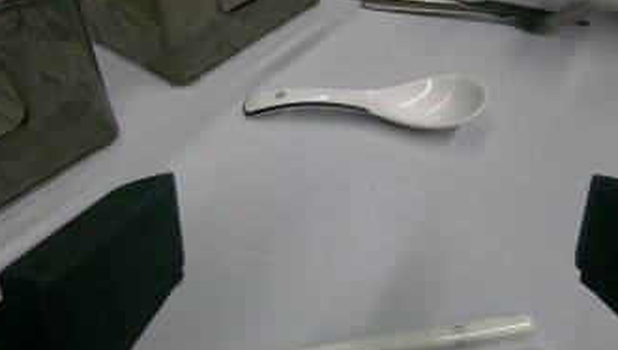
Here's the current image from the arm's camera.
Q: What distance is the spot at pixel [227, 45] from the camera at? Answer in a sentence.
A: That's 10 in.
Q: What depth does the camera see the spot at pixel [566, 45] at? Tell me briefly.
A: Somewhere near 12 in.
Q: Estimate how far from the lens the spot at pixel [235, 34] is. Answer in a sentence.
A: Its depth is about 10 in.
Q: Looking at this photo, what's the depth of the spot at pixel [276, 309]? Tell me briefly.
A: Maybe 6 in.
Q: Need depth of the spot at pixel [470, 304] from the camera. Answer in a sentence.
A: It's 6 in away.
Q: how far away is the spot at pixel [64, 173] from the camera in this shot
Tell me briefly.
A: Around 8 in.
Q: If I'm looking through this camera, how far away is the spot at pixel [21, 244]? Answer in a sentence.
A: I'd say 7 in.
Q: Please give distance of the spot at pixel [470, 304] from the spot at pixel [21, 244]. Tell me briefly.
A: 7 in or so.
